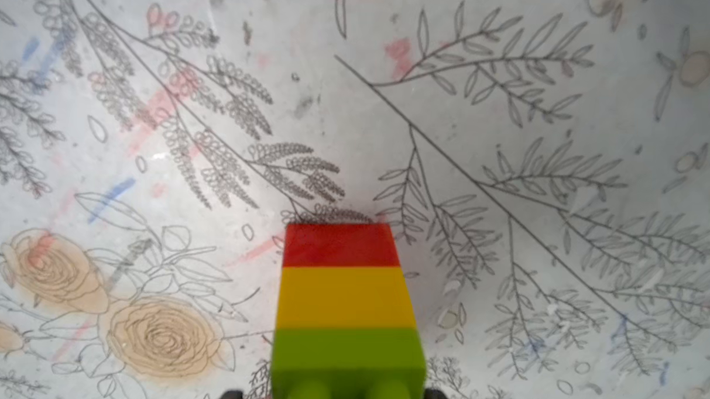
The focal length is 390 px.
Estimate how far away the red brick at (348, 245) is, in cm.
10.9
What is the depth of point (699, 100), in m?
0.10
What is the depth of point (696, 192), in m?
0.12
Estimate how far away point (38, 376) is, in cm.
14.5
